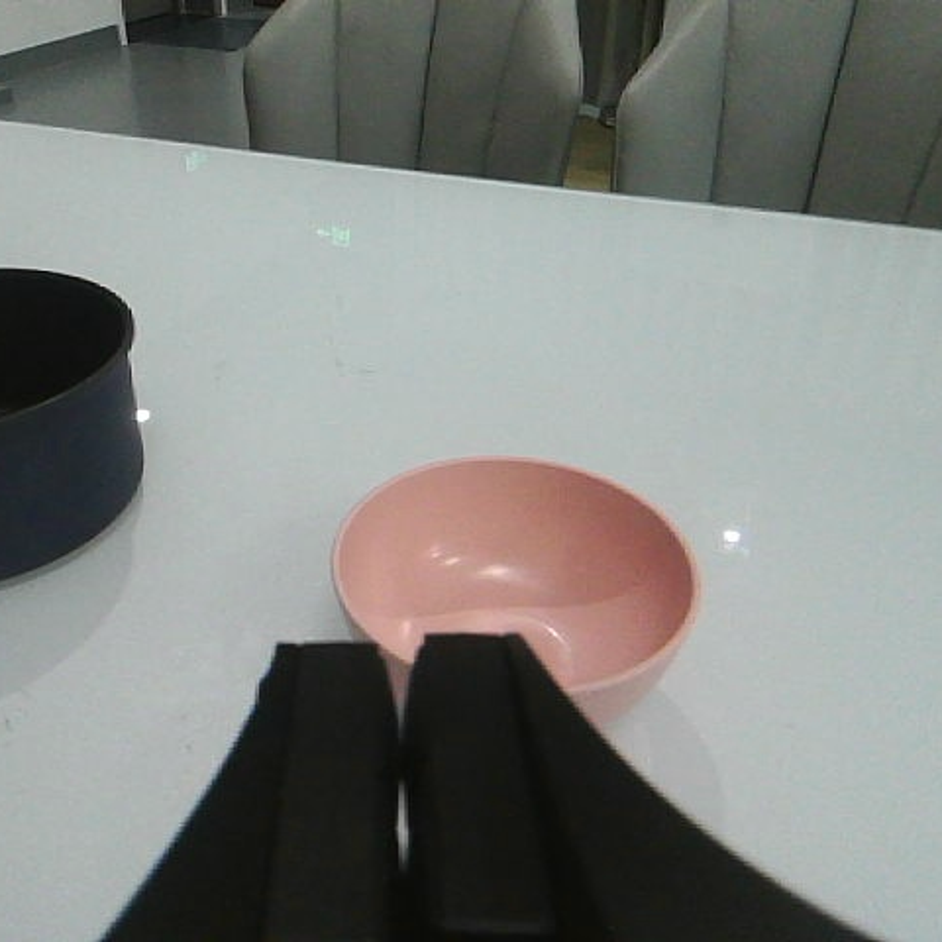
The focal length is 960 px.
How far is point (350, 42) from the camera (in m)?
1.325
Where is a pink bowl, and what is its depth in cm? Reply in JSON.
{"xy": [536, 550], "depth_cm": 41.2}
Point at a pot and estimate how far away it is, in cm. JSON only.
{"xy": [22, 460], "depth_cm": 39.7}
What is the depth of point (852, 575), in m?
0.433
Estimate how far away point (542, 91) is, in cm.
120.1
